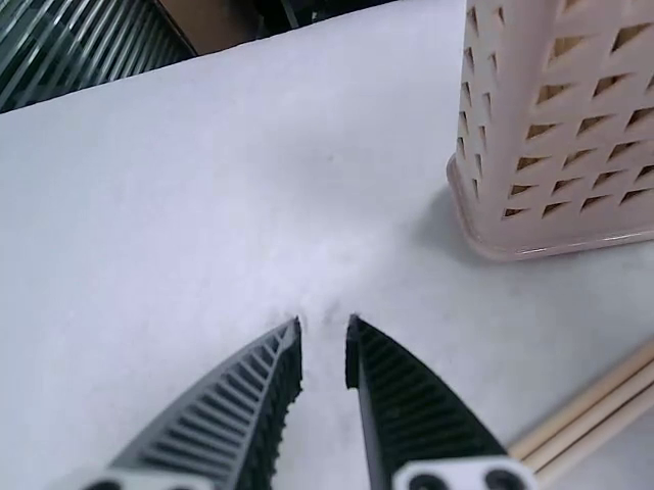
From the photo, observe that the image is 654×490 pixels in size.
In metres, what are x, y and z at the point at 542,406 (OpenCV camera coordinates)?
(0.090, 0.068, 0.195)

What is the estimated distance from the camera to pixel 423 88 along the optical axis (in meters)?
0.327

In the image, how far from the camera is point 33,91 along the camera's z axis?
673mm

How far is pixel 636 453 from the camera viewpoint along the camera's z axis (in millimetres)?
176

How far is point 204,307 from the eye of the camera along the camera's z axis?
0.272 meters

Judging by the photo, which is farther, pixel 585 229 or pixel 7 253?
pixel 7 253

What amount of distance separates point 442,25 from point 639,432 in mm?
307

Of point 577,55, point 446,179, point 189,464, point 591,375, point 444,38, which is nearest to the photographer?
point 189,464

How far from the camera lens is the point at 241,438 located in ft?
0.289

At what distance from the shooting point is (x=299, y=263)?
0.271 metres

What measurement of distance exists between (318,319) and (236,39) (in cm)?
123.5

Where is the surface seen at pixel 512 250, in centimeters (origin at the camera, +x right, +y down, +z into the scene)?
(9.4, 0.2, 23.6)

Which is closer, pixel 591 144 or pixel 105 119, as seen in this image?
pixel 591 144

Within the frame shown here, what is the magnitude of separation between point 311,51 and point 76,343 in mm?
285

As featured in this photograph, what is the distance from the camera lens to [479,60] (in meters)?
0.175

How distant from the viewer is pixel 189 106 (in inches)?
15.60

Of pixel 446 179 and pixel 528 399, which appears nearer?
pixel 528 399

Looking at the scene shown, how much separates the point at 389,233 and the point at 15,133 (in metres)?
0.408

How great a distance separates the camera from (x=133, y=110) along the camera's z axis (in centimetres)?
41.8

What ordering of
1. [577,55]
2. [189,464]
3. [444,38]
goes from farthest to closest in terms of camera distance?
[444,38] > [577,55] > [189,464]

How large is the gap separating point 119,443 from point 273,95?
0.877 ft

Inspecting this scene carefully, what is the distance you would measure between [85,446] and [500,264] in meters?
0.236

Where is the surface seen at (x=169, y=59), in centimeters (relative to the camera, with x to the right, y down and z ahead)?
(-34.2, -40.2, 100.0)
